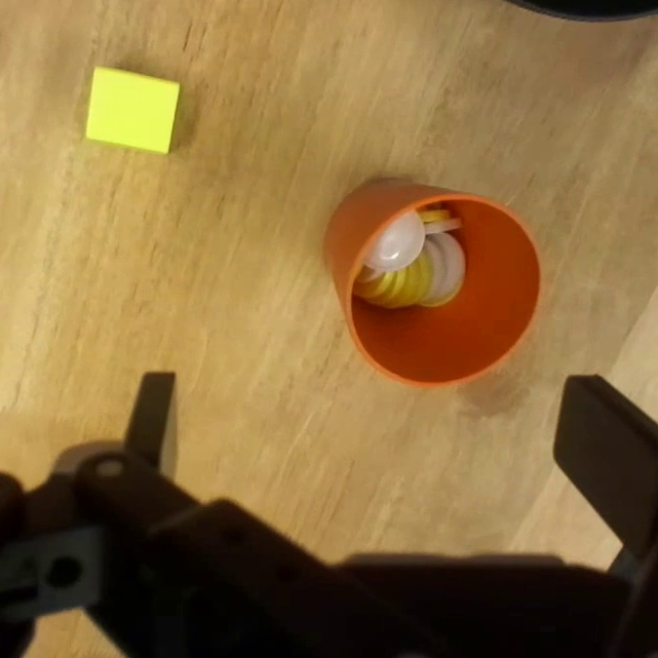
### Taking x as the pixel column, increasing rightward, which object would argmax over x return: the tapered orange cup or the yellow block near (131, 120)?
The tapered orange cup.

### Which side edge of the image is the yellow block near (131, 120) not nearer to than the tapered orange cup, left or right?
Right.

